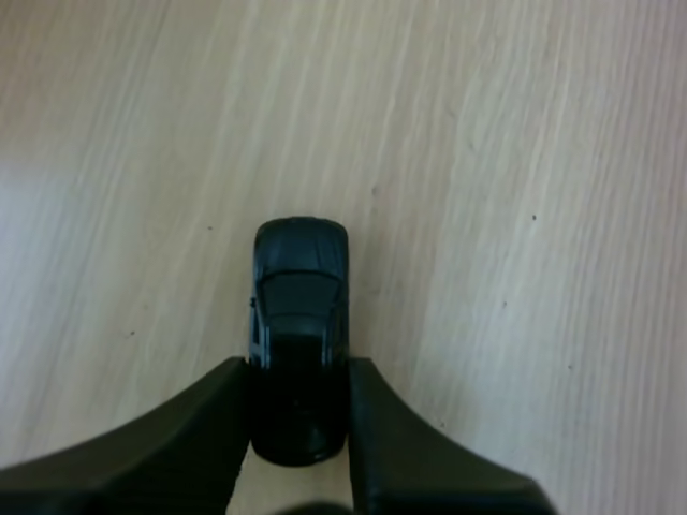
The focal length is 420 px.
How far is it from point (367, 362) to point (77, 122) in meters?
0.121

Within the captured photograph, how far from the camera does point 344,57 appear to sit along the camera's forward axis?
0.139 m

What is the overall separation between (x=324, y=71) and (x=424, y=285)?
7.9cm

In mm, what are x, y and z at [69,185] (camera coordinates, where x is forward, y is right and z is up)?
(132, -89, 25)

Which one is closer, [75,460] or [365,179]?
[75,460]

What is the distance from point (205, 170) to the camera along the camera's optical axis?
134 millimetres

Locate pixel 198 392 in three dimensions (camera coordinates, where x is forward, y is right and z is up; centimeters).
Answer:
(9.1, -3.2, -2.9)

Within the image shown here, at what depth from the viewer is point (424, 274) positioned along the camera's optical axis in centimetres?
13.2

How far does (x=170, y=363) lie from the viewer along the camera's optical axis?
126mm

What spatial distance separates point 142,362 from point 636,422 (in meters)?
0.153

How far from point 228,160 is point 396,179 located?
0.180ft

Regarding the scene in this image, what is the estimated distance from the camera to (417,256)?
0.433ft

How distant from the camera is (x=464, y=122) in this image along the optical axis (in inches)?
5.42

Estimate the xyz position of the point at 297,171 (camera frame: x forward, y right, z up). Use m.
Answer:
(0.134, -0.016, 0.029)

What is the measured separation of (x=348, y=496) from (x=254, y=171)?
0.342 ft

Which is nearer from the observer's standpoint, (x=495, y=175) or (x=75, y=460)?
(x=75, y=460)

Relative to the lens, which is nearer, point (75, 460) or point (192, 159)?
point (75, 460)

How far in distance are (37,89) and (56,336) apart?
0.081 metres

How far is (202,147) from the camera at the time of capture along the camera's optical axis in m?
0.135

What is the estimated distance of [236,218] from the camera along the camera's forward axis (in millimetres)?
132

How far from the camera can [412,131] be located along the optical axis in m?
0.137
